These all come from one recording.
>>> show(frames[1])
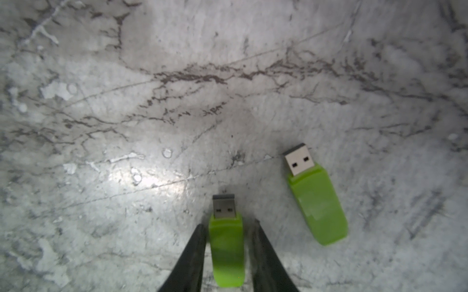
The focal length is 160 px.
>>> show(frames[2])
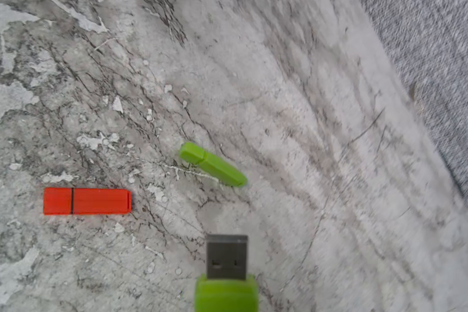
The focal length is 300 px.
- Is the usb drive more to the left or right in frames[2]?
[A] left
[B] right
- A
